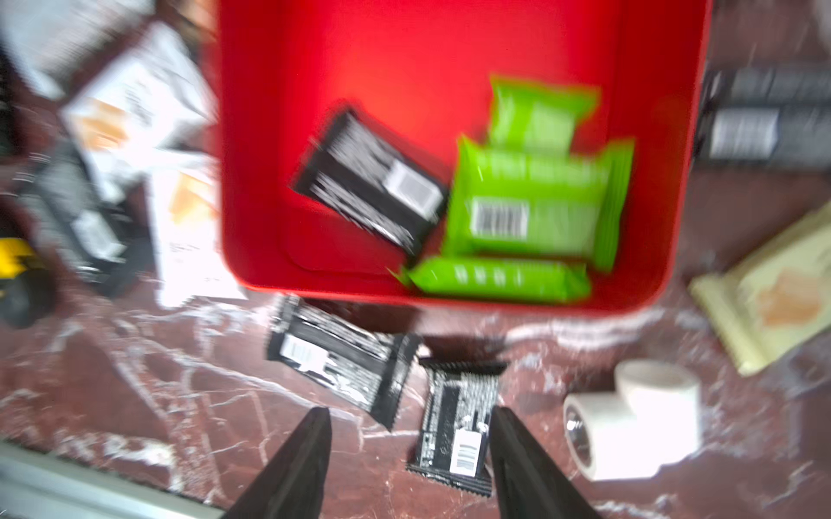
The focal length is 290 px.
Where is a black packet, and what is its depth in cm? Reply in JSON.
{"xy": [453, 427], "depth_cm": 17.4}
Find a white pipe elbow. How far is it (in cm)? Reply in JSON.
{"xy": [630, 418], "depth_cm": 14.9}
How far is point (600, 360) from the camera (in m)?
0.176
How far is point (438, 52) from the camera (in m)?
0.161
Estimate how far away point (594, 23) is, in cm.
15.3
